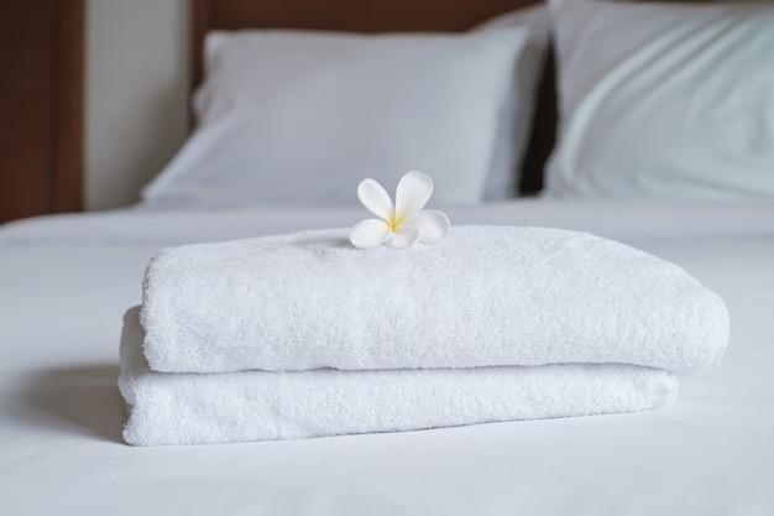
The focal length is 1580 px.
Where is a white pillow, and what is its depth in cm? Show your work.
Pixel: (340, 118)
Endpoints: (144, 192), (511, 84)
Apparent size = sqrt((511 - 144)^2 + (192 - 84)^2) = 383 px
True size ≈ 58.1 cm
Distance = focal length * true size / apparent size = 1580 * 58.1 / 383 = 239.7 cm
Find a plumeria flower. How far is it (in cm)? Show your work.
Pixel: (398, 214)
Endpoints: (350, 230), (442, 212)
Apparent size = sqrt((442 - 350)^2 + (230 - 212)^2) = 94 px
True size ≈ 6.8 cm
Distance = focal length * true size / apparent size = 1580 * 6.8 / 94 = 114.3 cm
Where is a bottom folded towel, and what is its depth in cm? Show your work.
Pixel: (366, 397)
Endpoints: (129, 402), (673, 392)
Apparent size = sqrt((673 - 129)^2 + (402 - 392)^2) = 544 px
True size ≈ 36.5 cm
Distance = focal length * true size / apparent size = 1580 * 36.5 / 544 = 106.0 cm
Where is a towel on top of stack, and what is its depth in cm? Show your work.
Pixel: (407, 335)
Endpoints: (125, 350), (723, 316)
Apparent size = sqrt((723 - 125)^2 + (350 - 316)^2) = 599 px
True size ≈ 40.4 cm
Distance = focal length * true size / apparent size = 1580 * 40.4 / 599 = 106.6 cm
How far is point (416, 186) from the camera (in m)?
1.174
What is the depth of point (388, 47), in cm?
246.0
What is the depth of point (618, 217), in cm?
190.8
